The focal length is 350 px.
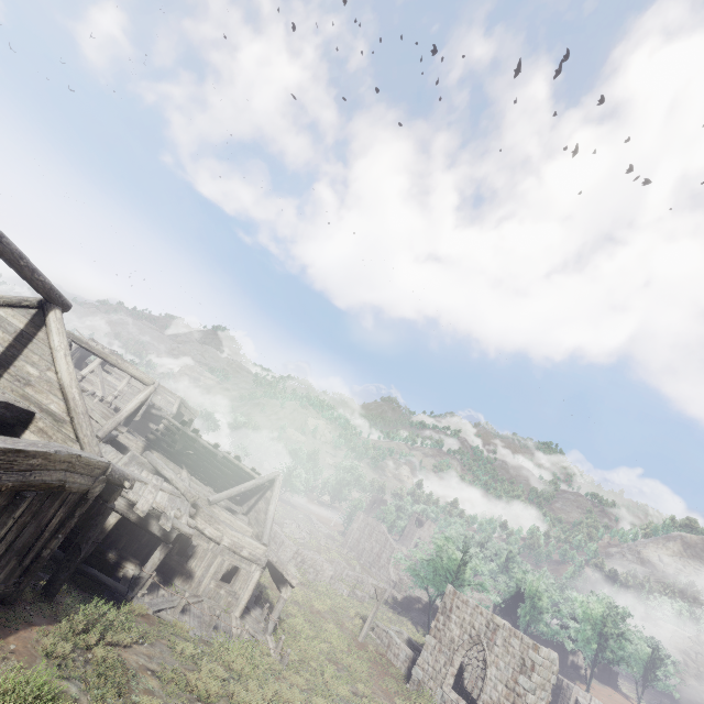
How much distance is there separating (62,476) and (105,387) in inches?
900

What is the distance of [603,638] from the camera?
3888 cm

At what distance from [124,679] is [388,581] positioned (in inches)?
1785

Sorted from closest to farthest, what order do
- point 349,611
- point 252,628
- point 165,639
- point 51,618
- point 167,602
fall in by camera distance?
point 51,618 → point 165,639 → point 167,602 → point 252,628 → point 349,611

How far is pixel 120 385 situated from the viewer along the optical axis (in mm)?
28250

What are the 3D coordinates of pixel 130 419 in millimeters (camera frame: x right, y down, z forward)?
(-13784, 4207, 21891)

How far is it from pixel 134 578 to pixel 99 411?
24.2 ft

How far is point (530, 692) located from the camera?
656 inches

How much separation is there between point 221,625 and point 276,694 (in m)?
5.15

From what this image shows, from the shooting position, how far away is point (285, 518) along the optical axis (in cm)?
6219

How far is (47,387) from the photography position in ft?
31.1

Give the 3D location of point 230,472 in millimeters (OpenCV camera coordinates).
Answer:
(-7958, 7886, 23047)

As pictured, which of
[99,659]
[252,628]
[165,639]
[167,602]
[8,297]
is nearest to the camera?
[99,659]

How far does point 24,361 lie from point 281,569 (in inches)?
567

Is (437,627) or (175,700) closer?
(175,700)

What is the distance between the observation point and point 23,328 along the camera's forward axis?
9.99 meters

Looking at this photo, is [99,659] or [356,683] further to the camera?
[356,683]

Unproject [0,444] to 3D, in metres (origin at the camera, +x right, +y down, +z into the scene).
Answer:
(-5.77, 1.53, 5.78)

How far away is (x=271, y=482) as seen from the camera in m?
22.6

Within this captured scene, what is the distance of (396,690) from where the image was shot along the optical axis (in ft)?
61.7

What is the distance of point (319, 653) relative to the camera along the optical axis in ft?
61.4

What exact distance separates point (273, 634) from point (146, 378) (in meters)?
14.9

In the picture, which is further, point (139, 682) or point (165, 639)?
point (165, 639)
